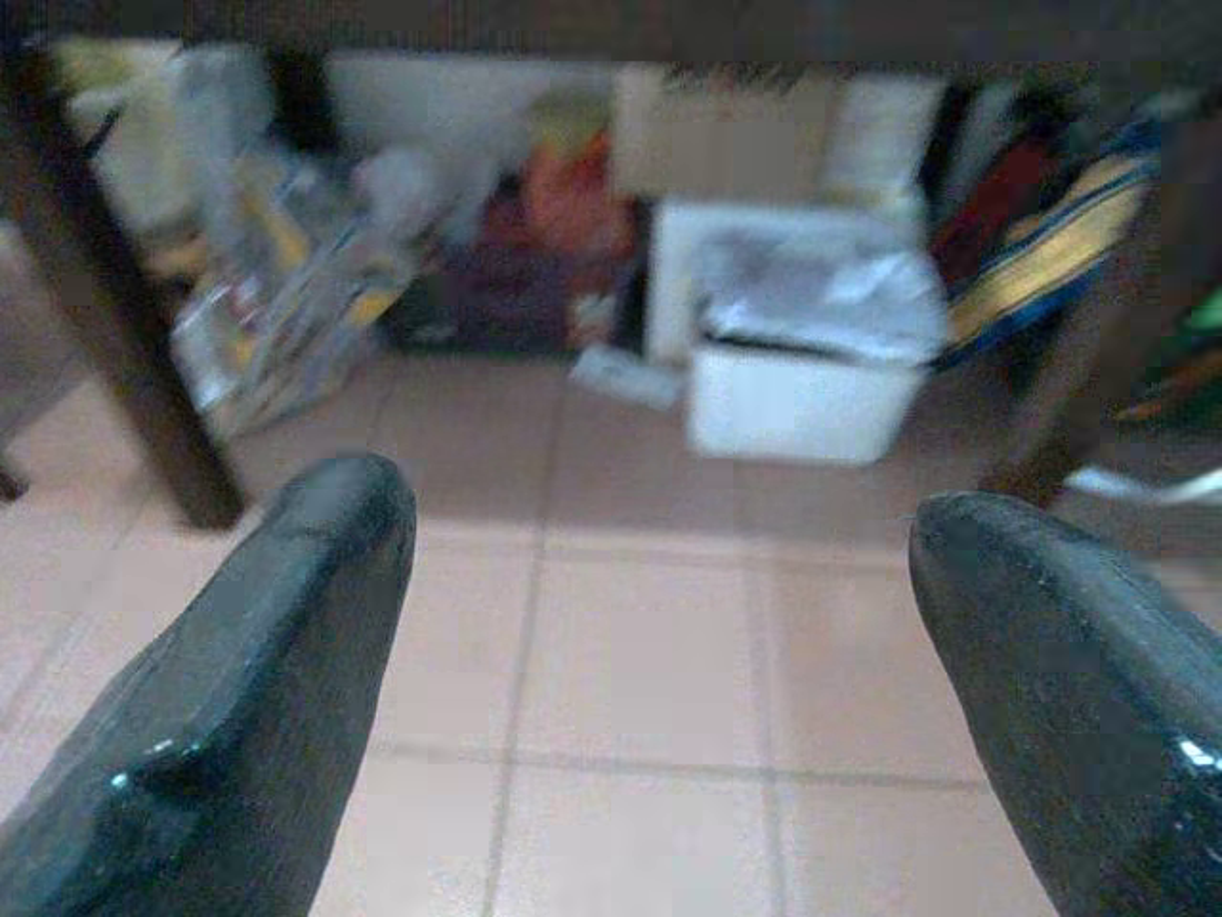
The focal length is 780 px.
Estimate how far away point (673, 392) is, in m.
1.21
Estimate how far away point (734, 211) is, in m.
1.08
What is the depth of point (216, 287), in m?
1.11
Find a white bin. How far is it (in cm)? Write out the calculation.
Pixel: (783, 405)
Edge pixels: (690, 396), (902, 421)
Size in the image = sqrt((902 - 690)^2 + (421 - 396)^2) = 213 px
Real size ≈ 28.7 cm
Depth = focal length * real size / size in the image = 780 * 28.7 / 213 = 105.1 cm
